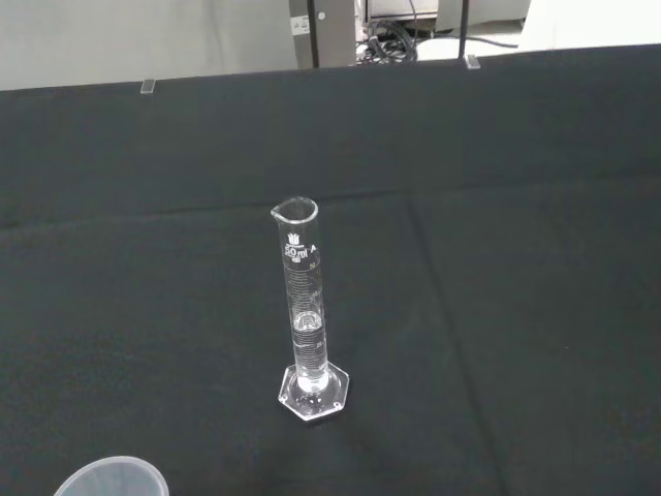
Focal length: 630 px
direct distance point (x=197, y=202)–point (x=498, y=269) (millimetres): 350
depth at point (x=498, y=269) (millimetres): 642
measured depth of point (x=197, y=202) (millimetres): 743
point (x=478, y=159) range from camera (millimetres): 789
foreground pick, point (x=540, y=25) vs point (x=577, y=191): point (x=577, y=191)
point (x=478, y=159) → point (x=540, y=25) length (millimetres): 774
